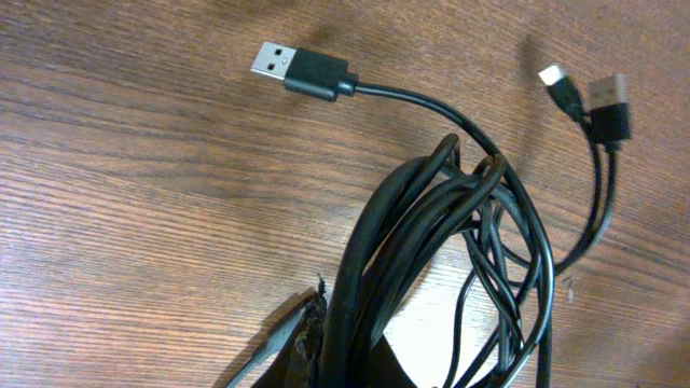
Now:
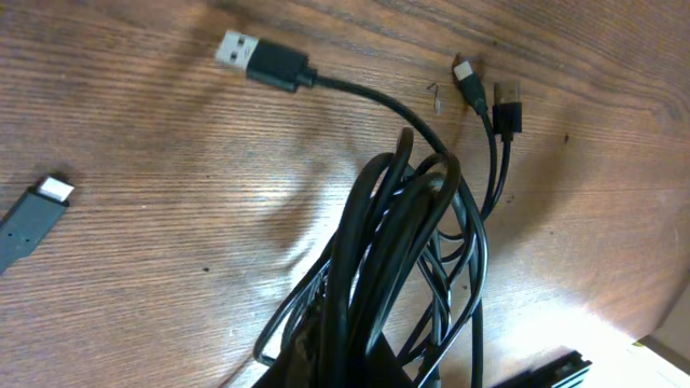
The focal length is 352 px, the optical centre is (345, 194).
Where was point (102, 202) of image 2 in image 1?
hidden
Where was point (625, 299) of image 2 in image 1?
out of view
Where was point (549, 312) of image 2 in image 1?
out of view
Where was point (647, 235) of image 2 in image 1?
out of view
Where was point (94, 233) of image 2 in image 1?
hidden
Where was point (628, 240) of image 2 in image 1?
out of view
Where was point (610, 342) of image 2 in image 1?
out of view
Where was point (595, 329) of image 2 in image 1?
out of view
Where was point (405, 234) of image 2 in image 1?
on the gripper
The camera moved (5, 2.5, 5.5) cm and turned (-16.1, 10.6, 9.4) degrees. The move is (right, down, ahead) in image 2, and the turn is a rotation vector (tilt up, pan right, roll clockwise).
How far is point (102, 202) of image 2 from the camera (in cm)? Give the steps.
Match in image 1: hidden, so can't triangulate
Depth ~ 12.8 cm
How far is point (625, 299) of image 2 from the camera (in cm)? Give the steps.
Match in image 1: out of view, so can't triangulate
Depth ~ 48.9 cm
